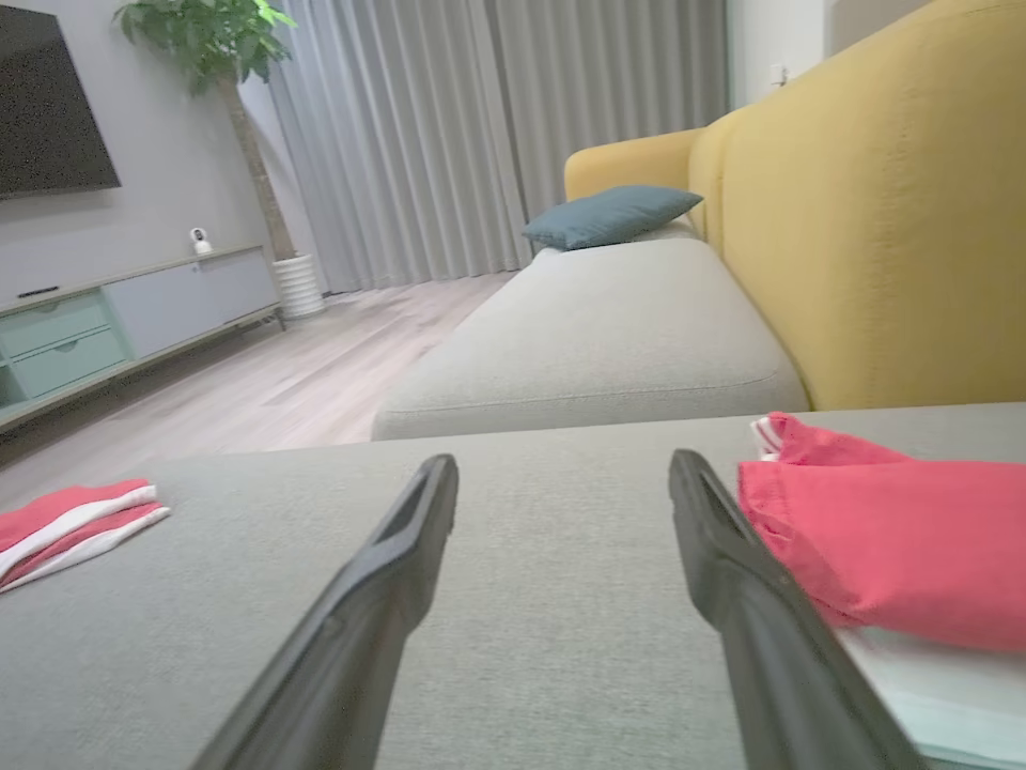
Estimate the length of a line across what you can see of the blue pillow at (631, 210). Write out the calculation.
Actual span ≈ 51.8 cm
Edge pixels: (536, 240), (689, 192)
Span in pixels = √((689 - 536)² + (240 - 192)²) = 160 px
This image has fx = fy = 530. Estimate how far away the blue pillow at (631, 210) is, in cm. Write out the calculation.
Distance from the camera = focal length × actual span / span in pixels = 530 × 51.8 / 160 = 171.6 cm
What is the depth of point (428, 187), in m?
3.636
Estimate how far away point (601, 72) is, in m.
3.206
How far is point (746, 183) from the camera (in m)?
1.038
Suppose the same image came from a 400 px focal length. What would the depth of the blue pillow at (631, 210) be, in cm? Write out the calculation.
Distance from the camera = focal length × actual span / span in pixels = 400 × 51.8 / 160 = 129.5 cm
